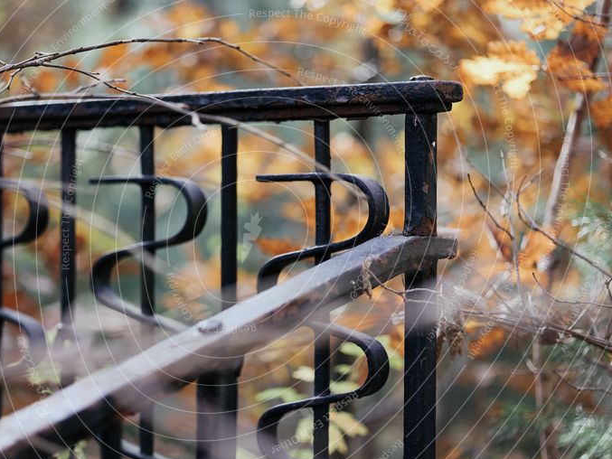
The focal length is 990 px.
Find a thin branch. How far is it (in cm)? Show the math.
Position in the image: (485, 209)
Edges: (466, 173), (513, 240)
Apparent size = sqrt((513 - 466)^2 + (240 - 173)^2) = 82 px
True size: about 9.7 cm
Depth = focal length * true size / apparent size = 990 * 9.7 / 82 = 117.1 cm
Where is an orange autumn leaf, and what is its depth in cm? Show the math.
Position in the image: (504, 67)
Edges: (461, 66), (538, 68)
Apparent size = sqrt((538 - 461)^2 + (68 - 66)^2) = 77 px
True size: about 10.2 cm
Depth = focal length * true size / apparent size = 990 * 10.2 / 77 = 131.1 cm
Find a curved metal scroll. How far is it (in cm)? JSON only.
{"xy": [337, 331], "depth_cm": 113.7}
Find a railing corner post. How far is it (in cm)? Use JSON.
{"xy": [419, 296], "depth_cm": 113.0}
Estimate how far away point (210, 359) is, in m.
1.07
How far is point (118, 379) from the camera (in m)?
1.08
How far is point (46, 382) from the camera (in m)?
1.44
